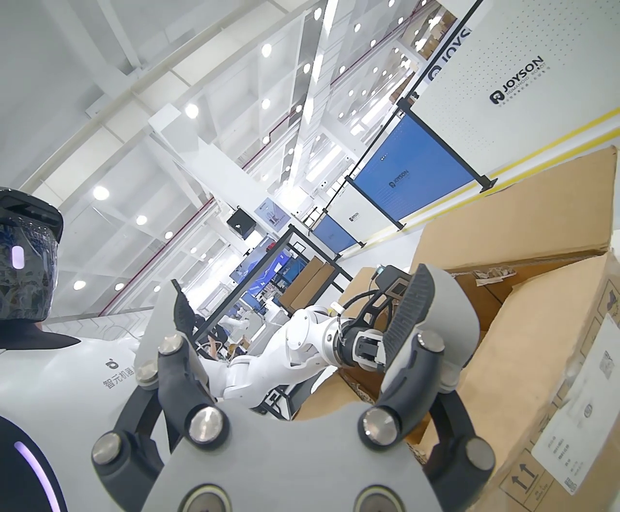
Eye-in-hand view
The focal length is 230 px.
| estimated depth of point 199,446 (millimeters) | 60 |
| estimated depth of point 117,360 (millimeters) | 369 |
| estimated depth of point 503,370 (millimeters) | 203 |
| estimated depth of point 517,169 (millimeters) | 1835 |
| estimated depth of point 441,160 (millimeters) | 2277 |
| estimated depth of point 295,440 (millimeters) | 63 |
